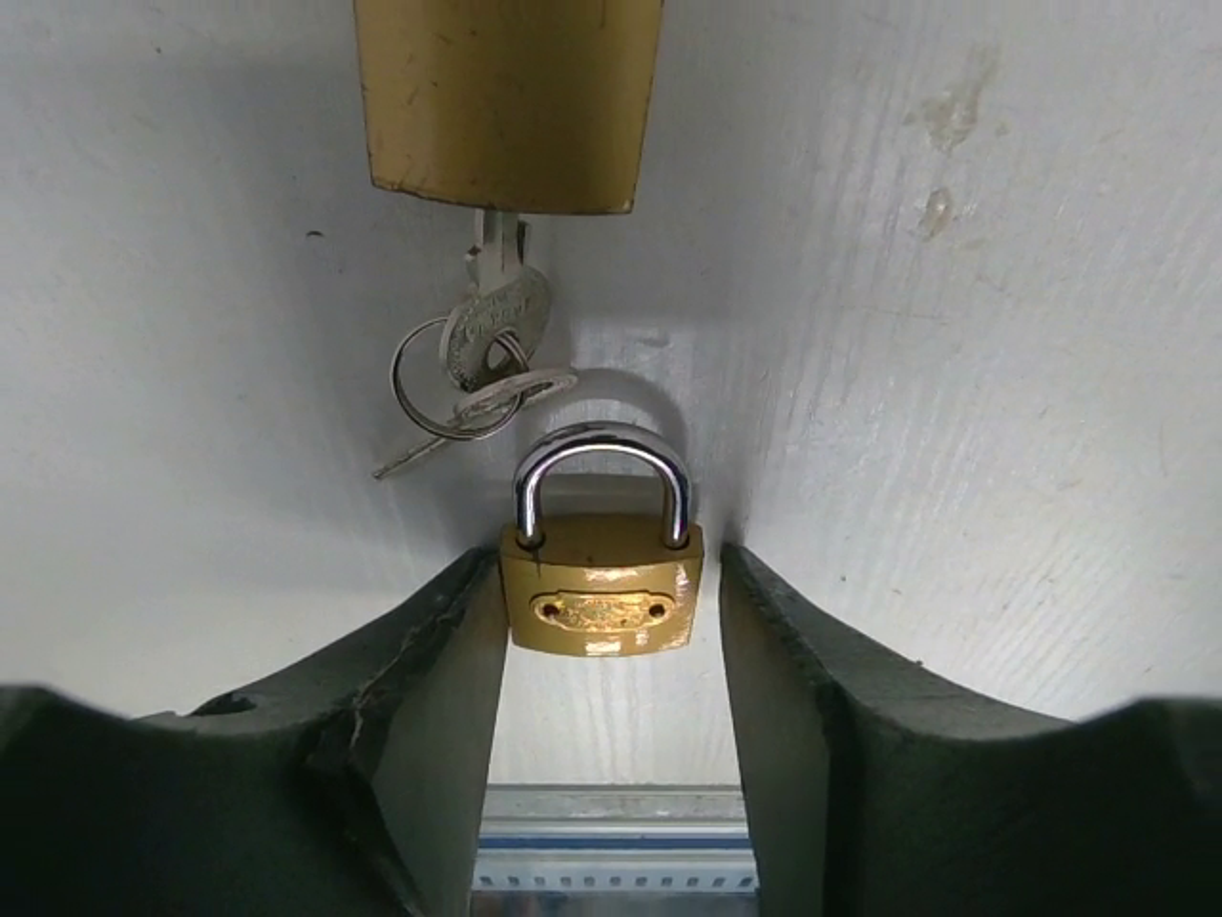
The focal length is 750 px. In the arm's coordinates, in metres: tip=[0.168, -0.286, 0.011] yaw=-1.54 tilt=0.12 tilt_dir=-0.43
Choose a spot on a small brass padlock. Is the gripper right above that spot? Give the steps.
Small brass padlock: pixel (602, 608)
Going straight down, the gripper lands at: (612, 556)
Error right in the picture: about -0.003 m
Error up in the picture: about 0.005 m, ignoring height (the point only appears below the landing spot because of the viewpoint)
Picture right, in the arm's axes = (cos(yaw), sin(yaw)) = (cos(-1.54), sin(-1.54)) = (0.031, -1.000)
Picture up, in the arm's axes = (-sin(yaw), cos(yaw)) = (1.000, 0.031)
Move = error right * picture right + error up * picture up = -0.003 * (0.031, -1.000) + 0.005 * (1.000, 0.031) = (0.005, 0.003) m
Goal = tip + move = (0.168, -0.286) + (0.005, 0.003) = (0.173, -0.283) m
Length of the move = sqrt(0.005^2 + 0.003^2) = 0.006 m
Lined up (within 0.02 m)? 0.006 < 0.02, so yes
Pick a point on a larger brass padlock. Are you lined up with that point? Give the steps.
Larger brass padlock: pixel (505, 96)
Going straight down, the gripper lands at: (612, 556)
Error right in the picture: about -0.011 m
Error up in the picture: about 0.092 m
Picture right, in the arm's axes = (cos(yaw), sin(yaw)) = (cos(-1.54), sin(-1.54)) = (0.031, -1.000)
Picture up, in the arm's axes = (-sin(yaw), cos(yaw)) = (1.000, 0.031)
Move = error right * picture right + error up * picture up = -0.011 * (0.031, -1.000) + 0.092 * (1.000, 0.031) = (0.092, 0.014) m
Goal = tip + move = (0.168, -0.286) + (0.092, 0.014) = (0.260, -0.272) m
Length of the move = sqrt(0.092^2 + 0.014^2) = 0.093 m
Lined up (within 0.02 m)? 0.093 >= 0.02, so no
